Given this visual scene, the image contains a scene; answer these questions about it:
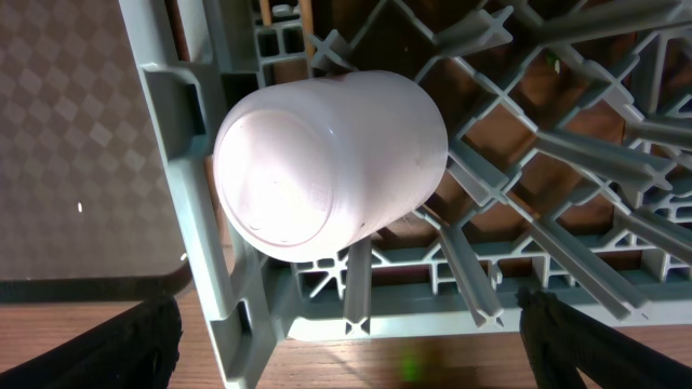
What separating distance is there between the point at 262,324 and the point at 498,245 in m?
0.149

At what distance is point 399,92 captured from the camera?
13.7cm

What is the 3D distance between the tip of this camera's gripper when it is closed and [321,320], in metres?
0.136

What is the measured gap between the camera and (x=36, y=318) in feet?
0.905

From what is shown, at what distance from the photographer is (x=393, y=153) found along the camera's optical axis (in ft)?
0.379

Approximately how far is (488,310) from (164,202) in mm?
202

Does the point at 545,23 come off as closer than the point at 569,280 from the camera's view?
Yes

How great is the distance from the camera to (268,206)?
10.8 centimetres

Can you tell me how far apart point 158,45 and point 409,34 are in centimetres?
13.1

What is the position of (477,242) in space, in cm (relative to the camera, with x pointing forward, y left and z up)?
(22.6, -8.7, -3.2)

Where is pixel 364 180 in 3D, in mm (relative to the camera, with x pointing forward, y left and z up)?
(102, -6, 3)

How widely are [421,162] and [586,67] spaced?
0.369ft

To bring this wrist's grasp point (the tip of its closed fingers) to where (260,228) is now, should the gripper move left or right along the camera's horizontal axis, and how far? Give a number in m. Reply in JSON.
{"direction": "left", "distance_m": 0.026}

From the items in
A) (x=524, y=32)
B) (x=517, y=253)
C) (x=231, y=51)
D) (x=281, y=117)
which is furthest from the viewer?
(x=517, y=253)

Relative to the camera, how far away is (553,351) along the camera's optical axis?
82 millimetres

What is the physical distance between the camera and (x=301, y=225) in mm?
105

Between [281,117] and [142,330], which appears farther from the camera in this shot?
[281,117]

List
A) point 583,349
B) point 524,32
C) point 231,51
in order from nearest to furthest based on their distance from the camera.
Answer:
point 583,349 < point 231,51 < point 524,32

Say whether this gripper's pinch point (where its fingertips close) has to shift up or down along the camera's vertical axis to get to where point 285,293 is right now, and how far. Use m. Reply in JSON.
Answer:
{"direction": "down", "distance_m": 0.024}

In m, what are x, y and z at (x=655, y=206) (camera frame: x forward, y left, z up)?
(0.193, -0.174, -0.008)

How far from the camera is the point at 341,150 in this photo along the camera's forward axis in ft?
0.322

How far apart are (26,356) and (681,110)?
0.484m

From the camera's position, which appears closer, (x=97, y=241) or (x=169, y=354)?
(x=169, y=354)

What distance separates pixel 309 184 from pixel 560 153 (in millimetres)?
131

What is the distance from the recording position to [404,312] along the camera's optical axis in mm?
218

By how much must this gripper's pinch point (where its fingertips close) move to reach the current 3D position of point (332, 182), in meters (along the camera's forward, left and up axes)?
(0.004, 0.003, 0.038)

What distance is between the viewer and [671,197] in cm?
19.1
